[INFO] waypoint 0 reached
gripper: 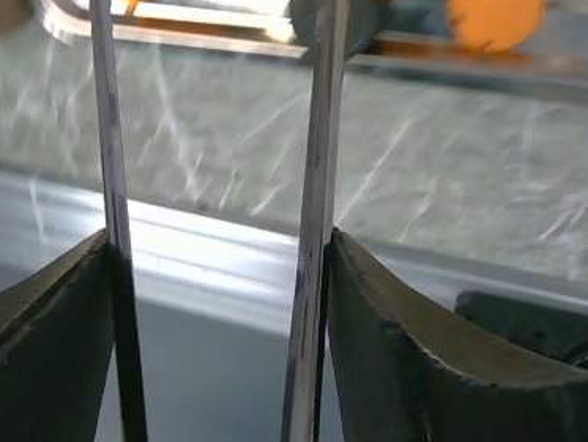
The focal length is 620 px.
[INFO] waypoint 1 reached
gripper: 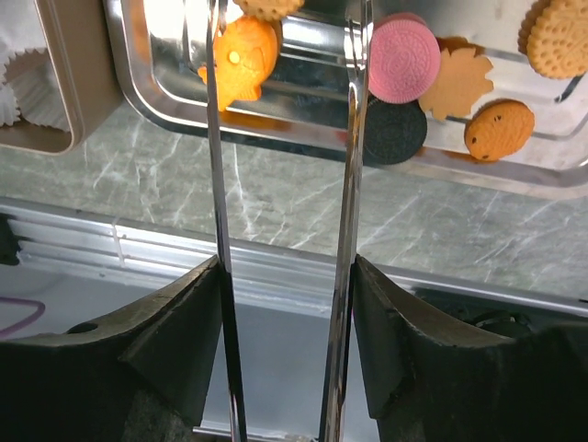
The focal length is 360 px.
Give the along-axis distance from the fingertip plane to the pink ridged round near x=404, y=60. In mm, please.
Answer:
120
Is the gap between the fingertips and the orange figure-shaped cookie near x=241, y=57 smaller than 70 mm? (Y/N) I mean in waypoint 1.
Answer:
N
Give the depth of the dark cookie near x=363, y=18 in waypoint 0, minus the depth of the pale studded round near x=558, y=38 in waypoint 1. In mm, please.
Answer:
101
